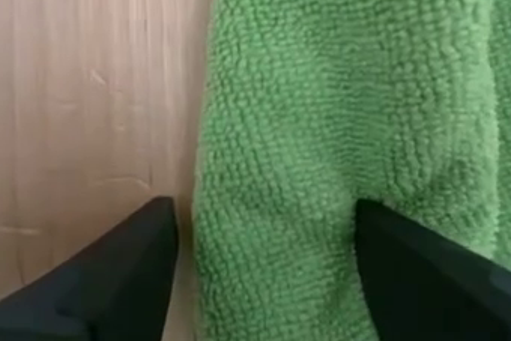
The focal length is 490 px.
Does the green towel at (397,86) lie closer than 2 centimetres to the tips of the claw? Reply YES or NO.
NO
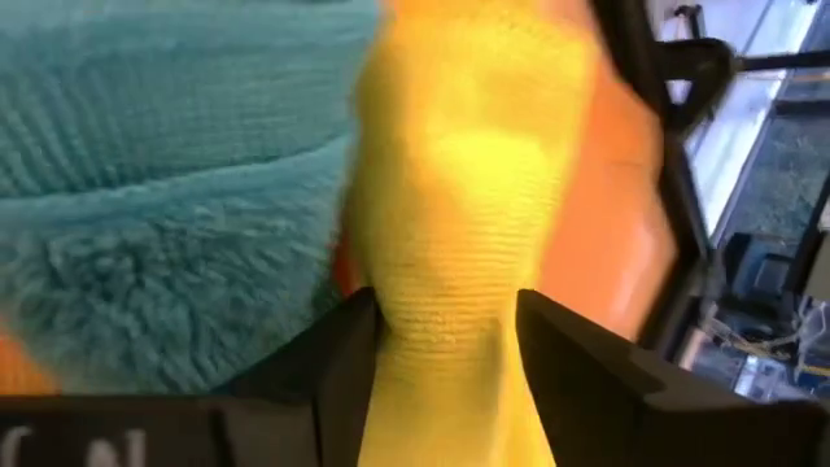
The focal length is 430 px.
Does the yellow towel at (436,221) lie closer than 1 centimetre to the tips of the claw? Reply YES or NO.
NO
